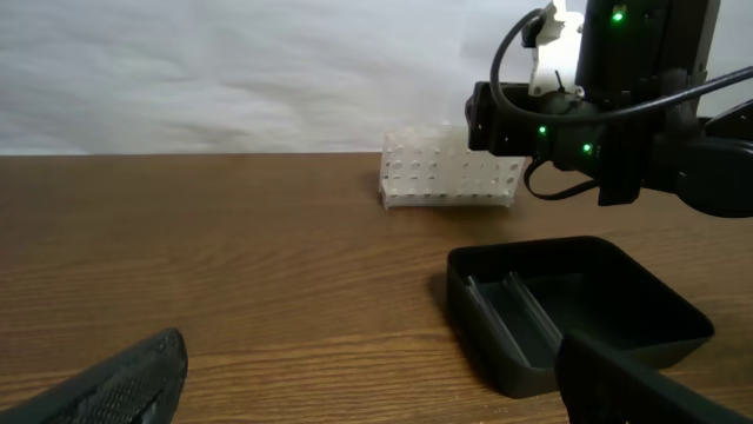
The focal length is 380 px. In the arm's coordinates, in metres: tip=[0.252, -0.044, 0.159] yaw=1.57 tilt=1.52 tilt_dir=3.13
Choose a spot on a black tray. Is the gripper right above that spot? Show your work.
Black tray: pixel (602, 298)
Going straight down, the gripper lands: below the picture
Gap right in the picture ≈ 0.230 m
Gap up in the picture ≈ 0.229 m
Picture right, in the arm's axes = (cos(yaw), sin(yaw)) = (cos(1.57), sin(1.57)) = (0.001, 1.000)
Picture up, in the arm's axes = (-sin(yaw), cos(yaw)) = (-1.000, 0.001)
Move = gap right × picture right + gap up × picture up = 0.230 × (0.001, 1.000) + 0.229 × (-1.000, 0.001) = (-0.229, 0.230) m
Target = tip + move = (0.252, -0.044) + (-0.229, 0.230) = (0.023, 0.186) m
Distance to move = √((-0.229)² + 0.230²) = 0.325 m
Lined up (within 0.02 m)? 0.325 ≥ 0.02, so no
